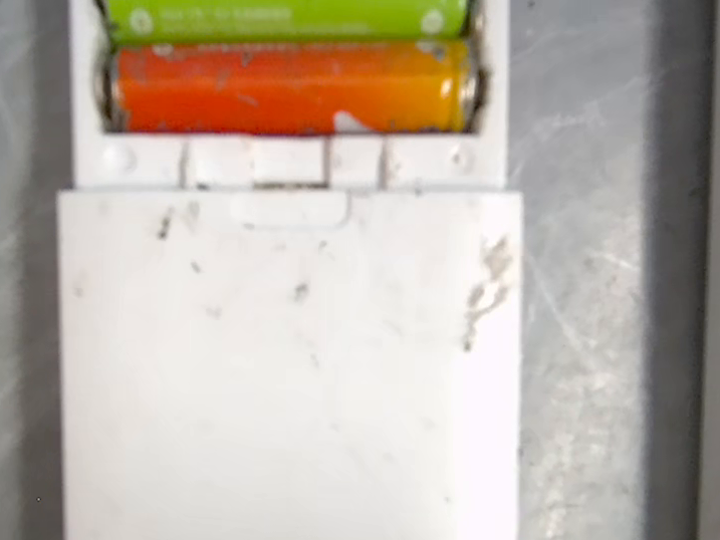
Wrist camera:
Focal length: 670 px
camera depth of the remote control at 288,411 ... 8 cm
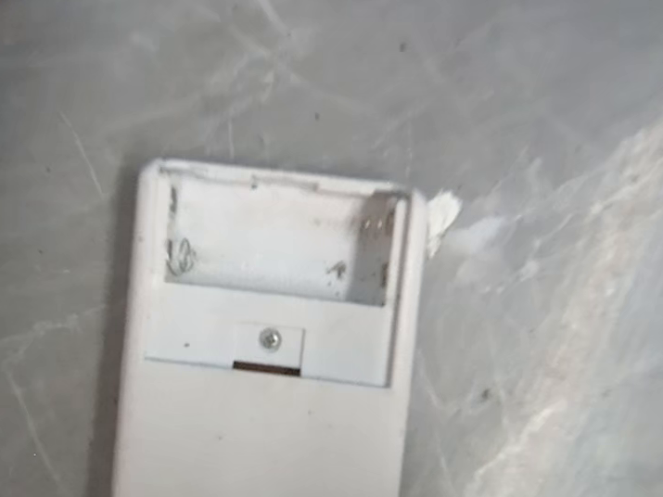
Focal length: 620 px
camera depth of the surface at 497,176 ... 15 cm
